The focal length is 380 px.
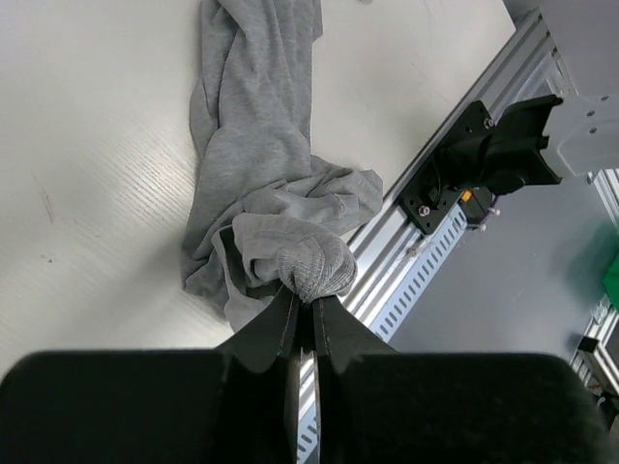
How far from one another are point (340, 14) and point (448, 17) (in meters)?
0.17

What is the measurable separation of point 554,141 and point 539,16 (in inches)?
14.94

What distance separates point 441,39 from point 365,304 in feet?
1.18

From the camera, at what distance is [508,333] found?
1.950 feet

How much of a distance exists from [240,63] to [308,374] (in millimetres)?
322

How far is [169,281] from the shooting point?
0.35m

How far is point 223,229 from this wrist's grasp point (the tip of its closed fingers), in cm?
18.8

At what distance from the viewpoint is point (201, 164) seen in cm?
35.5

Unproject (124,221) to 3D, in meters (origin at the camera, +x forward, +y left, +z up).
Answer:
(0.326, 0.162, 0.014)

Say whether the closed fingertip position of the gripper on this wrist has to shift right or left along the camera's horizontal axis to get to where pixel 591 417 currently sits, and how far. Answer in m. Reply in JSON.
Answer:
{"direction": "right", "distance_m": 0.024}

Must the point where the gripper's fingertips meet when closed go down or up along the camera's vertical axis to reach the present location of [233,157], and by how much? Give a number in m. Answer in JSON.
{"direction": "up", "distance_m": 0.090}

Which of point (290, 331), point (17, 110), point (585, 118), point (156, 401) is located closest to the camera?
point (156, 401)

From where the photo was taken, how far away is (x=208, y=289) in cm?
34.2

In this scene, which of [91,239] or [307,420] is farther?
[307,420]

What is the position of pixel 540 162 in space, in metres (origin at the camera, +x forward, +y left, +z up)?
(0.361, -0.220, 0.072)

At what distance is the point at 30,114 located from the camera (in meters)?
0.29

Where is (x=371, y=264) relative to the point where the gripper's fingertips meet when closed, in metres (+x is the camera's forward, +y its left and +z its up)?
(0.306, -0.074, -0.015)

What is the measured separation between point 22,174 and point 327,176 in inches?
10.24

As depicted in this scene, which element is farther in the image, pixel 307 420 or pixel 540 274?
pixel 540 274

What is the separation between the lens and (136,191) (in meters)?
0.33

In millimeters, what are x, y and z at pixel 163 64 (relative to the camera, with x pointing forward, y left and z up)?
(334, 131, 154)

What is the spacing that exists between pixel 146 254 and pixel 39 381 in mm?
328

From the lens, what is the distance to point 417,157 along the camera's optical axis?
1.595ft

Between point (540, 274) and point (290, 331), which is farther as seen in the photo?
point (540, 274)

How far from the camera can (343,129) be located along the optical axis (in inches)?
16.86

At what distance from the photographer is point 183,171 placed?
347mm

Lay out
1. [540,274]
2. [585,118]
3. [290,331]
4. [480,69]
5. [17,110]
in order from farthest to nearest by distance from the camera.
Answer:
[540,274] > [480,69] > [585,118] > [17,110] > [290,331]
